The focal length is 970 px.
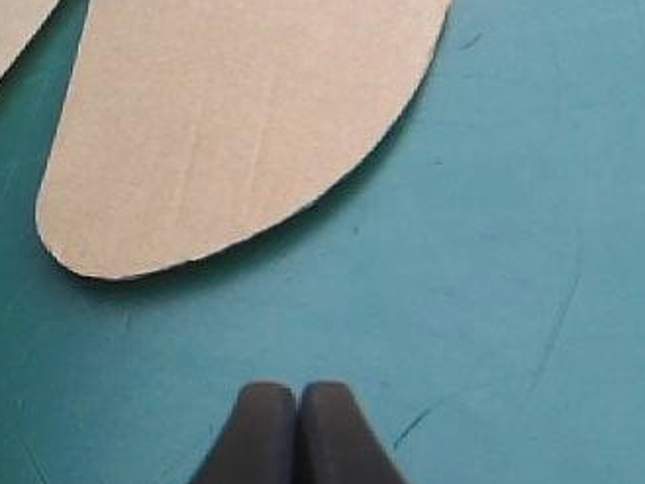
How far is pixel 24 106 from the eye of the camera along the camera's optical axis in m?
0.250

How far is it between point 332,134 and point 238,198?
3.0 centimetres

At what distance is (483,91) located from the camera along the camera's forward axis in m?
0.252

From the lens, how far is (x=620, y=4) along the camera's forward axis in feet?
0.859

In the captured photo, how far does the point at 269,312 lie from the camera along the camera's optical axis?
0.758ft

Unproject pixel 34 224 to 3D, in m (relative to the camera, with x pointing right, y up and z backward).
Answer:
(-0.072, 0.004, -0.238)

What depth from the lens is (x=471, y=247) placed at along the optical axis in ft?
0.778

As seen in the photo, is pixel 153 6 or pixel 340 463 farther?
pixel 153 6

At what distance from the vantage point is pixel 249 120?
0.815 feet

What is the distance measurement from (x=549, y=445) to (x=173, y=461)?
0.084 m

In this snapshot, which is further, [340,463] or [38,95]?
[38,95]

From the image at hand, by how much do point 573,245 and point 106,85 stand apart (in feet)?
0.412

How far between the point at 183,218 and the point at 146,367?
3.8 centimetres

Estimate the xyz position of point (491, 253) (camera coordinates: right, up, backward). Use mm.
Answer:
(41, -3, -237)

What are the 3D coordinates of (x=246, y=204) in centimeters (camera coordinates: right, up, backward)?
(-1.9, 0.9, -24.0)

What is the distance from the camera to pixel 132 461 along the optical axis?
0.219 metres

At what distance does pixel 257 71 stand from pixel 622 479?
13.2cm

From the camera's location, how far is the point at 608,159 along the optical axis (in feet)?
0.805

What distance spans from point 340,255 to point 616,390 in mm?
70

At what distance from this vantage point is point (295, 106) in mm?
250

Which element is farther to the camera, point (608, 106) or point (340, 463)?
point (608, 106)
